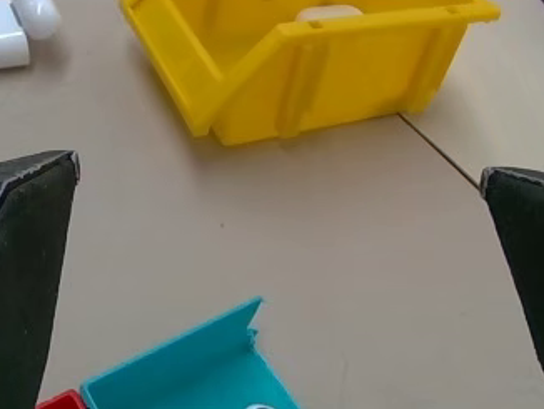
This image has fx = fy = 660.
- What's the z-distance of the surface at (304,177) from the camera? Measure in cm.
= 33.0
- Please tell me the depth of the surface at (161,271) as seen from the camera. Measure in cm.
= 27.2
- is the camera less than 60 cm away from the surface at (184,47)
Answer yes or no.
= yes
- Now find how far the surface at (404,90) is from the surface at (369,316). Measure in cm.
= 14.7
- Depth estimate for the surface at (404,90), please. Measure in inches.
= 14.6
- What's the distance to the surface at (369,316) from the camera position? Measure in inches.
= 11.0
